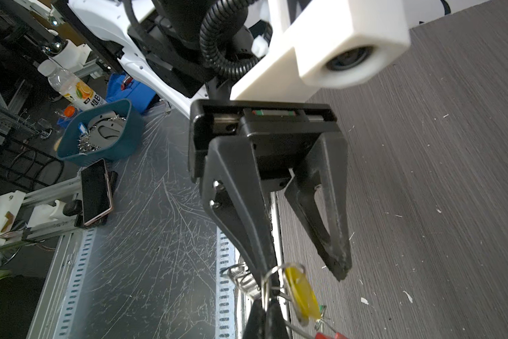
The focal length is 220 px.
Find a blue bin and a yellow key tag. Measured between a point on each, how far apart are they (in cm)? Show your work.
Blue bin: at (129, 140), depth ≈ 61.1 cm
Yellow key tag: at (303, 295), depth ≈ 10.6 cm
Gap in the image plane ≈ 41.5 cm
Depth gap = 61.1 - 10.6 = 50.5 cm
Distance = sqrt(gap in the image plane^2 + depth gap^2) = sqrt(41.5^2 + 50.5^2) = 65.4 cm
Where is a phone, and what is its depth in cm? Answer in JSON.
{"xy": [96, 184], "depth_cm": 58.7}
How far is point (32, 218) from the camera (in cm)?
63.8
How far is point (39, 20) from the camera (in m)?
0.861
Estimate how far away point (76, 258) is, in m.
0.541
